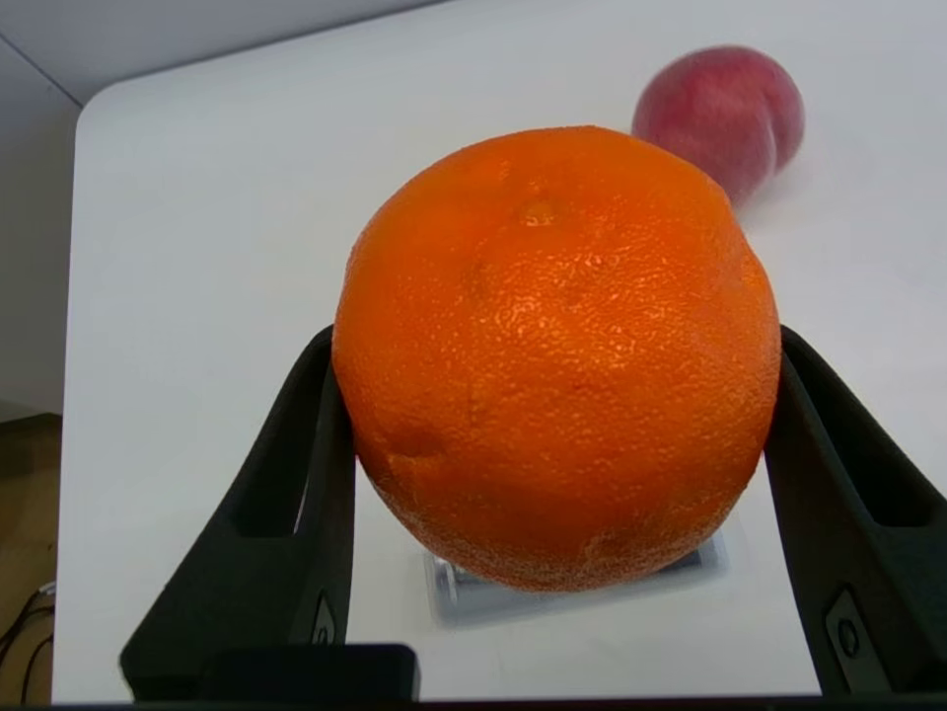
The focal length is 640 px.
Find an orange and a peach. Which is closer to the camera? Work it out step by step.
Orange: at (557, 332), depth ≈ 7.8 cm
Peach: at (720, 115), depth ≈ 25.9 cm
Compare the depths: 7.8 < 25.9
Closer: orange
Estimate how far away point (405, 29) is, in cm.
37.6
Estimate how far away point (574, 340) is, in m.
0.078
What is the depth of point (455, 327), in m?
0.081
